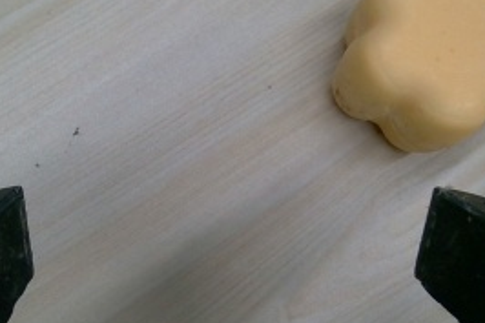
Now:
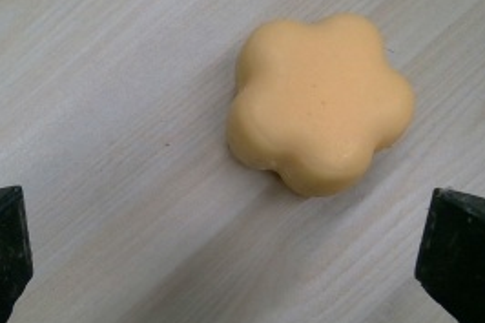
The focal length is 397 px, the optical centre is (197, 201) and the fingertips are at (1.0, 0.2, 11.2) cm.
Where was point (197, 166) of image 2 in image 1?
[297, 113]
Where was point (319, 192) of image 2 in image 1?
[430, 143]
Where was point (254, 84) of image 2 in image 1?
[383, 26]
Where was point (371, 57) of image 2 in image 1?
out of view
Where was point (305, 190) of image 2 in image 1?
[413, 141]
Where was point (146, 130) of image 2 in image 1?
[251, 70]
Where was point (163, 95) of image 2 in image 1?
[270, 38]
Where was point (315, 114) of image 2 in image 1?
[443, 60]
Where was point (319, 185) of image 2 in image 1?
[433, 134]
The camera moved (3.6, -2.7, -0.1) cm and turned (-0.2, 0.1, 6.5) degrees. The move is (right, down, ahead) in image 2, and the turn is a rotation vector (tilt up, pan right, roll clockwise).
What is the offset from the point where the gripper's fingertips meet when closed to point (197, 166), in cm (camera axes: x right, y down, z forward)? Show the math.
Same point in image 1: (297, 113)
Lens distortion: small
Without the rotation = (297, 113) rotated by (0.2, -0.1, -6.5) degrees = (286, 101)
Disparity in x = 286 - 197 = 89 px
Pixels from centre = 286 - 197 = 89 px
Depth = (focal length * move right - pixels from centre * move ahead) / disparity = (397 * 3.6 - 89 * (-0.1)) / 89 = (1429.2 - (-8.9)) / 89 = 1438.1 / 89 = 16.2 cm
Right of the camera = (x - centre x) * depth / focal length = (197 - 197) * 16.2 / 397 = 0.0 cm
Down from the camera = (y - centre y) * depth / focal length = (166 - 201) * 16.2 / 397 = -1.4 cm
Offset = (right, down, depth) - fingertips = (0.0, -1.4, 16.2) - (1.0, 0.2, 11.2) = (-1.0, -1.6, 5.0) cm
If I closed now, would that point be between the fingertips? no
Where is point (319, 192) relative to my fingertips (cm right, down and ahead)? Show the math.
Same point in image 1: (430, 143)
Lens distortion: small
Without the rotation = (430, 143) rotated by (0.2, -0.1, -6.5) degrees = (421, 116)
Disparity in x = 421 - 319 = 102 px
Pixels from centre = 421 - 197 = 224 px
Depth = (focal length * move right - pixels from centre * move ahead) / disparity = (397 * 3.6 - 224 * (-0.1)) / 102 = (1429.2 - (-22.4)) / 102 = 1451.6 / 102 = 14.2 cm
Right of the camera = (x - centre x) * depth / focal length = (319 - 197) * 14.2 / 397 = 4.4 cm
Down from the camera = (y - centre y) * depth / focal length = (192 - 201) * 14.2 / 397 = -0.3 cm
Offset = (right, down, depth) - fingertips = (4.4, -0.3, 14.2) - (1.0, 0.2, 11.2) = (3.4, -0.5, 3.0) cm
If I closed now, would that point be between the fingertips? no
